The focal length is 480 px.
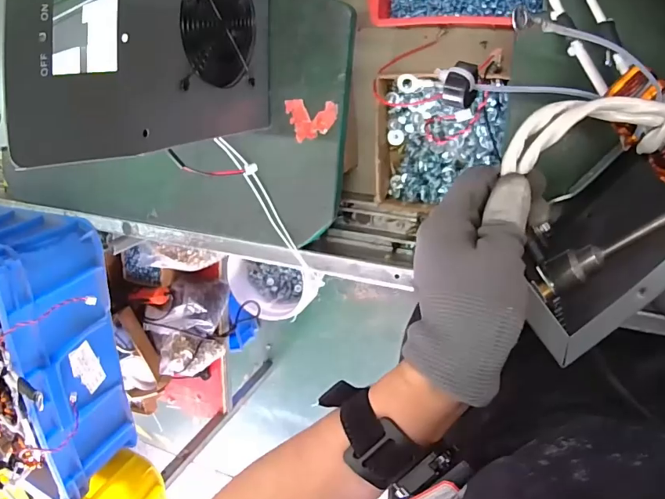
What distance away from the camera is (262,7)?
17.06 inches

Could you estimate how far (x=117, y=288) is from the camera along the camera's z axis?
3.668 ft

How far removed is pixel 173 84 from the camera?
0.33 meters

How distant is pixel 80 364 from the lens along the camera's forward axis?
625 mm

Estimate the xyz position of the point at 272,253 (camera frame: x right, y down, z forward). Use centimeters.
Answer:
(-6.6, 0.4, 52.8)

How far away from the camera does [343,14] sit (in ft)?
1.39

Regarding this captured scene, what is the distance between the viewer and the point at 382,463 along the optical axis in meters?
0.24

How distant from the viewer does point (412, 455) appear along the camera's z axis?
24.0 cm

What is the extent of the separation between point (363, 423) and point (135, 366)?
1062 millimetres

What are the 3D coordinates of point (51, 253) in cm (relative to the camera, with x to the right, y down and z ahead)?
(-37.8, 0.2, 56.9)

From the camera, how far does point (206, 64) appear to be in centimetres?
36.7

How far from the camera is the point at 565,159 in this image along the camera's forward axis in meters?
0.40

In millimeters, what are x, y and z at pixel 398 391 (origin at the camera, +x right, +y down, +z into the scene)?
(34, 75, 244)
